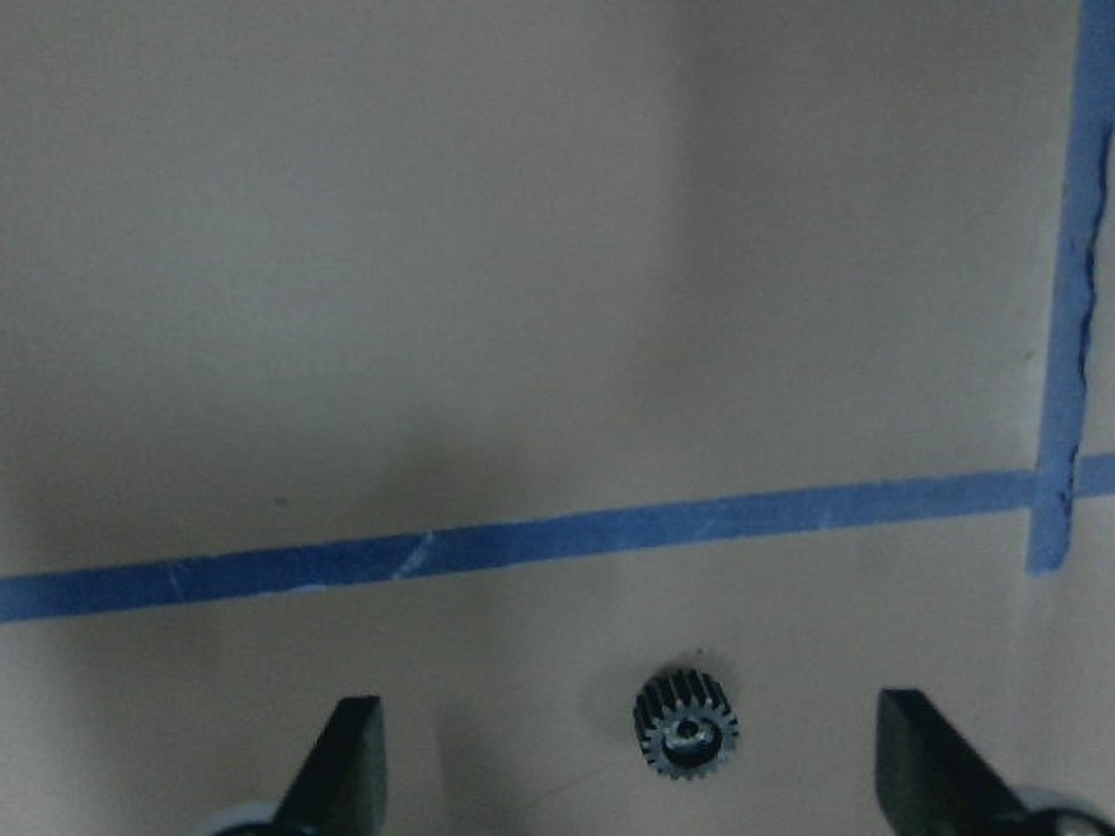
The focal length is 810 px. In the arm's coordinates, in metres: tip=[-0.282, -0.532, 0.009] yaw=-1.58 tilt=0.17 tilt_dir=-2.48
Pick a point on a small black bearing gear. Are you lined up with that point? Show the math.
Small black bearing gear: at (687, 727)
Spot straight below the gripper: (610, 661)
Error right in the image ≈ 0.017 m
Error up in the image ≈ -0.016 m
Image right, in the arm's axes = (cos(yaw), sin(yaw)) = (cos(-1.58), sin(-1.58)) = (-0.009, -1.000)
Image up, in the arm's axes = (-sin(yaw), cos(yaw)) = (1.000, -0.009)
Move = error right × image right + error up × image up = 0.017 × (-0.009, -1.000) + (-0.016) × (1.000, -0.009) = (-0.016, -0.017) m
Goal = tip + move = (-0.282, -0.532) + (-0.016, -0.017) = (-0.298, -0.549) m
Length of the move = √((-0.016)² + (-0.017)²) = 0.023 m
Lined up (within 0.02 m)? 0.023 ≥ 0.02, so no
